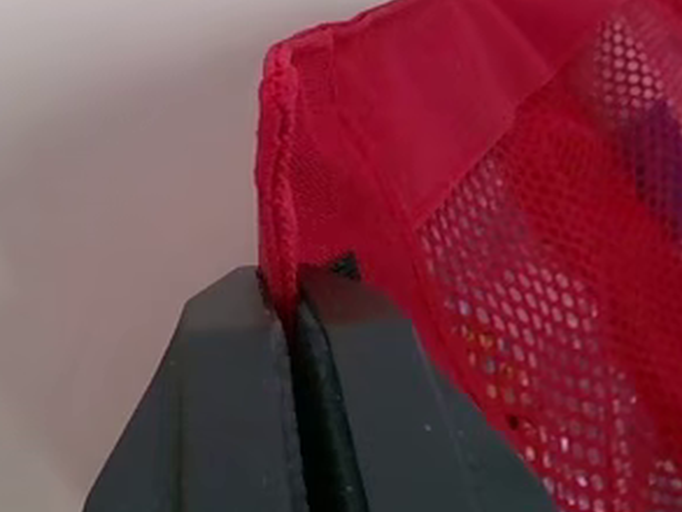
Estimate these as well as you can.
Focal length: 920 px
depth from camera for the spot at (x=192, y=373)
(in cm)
7.2 centimetres
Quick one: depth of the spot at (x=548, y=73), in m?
0.211 metres
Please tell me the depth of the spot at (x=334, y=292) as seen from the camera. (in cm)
8.6 centimetres
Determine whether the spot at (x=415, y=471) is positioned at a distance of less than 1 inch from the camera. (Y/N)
N
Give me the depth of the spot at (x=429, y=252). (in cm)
14.0 centimetres
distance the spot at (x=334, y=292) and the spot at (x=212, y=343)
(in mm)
15 millimetres
